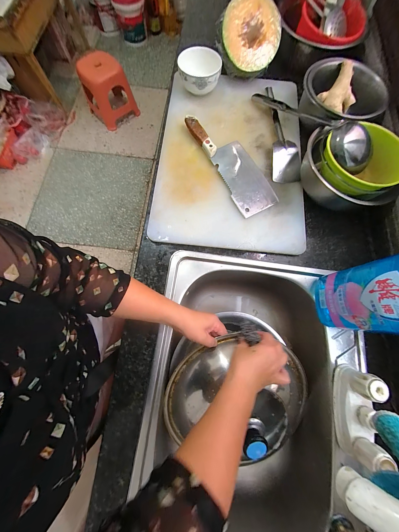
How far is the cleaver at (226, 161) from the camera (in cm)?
44.6
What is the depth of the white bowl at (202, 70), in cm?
49.1
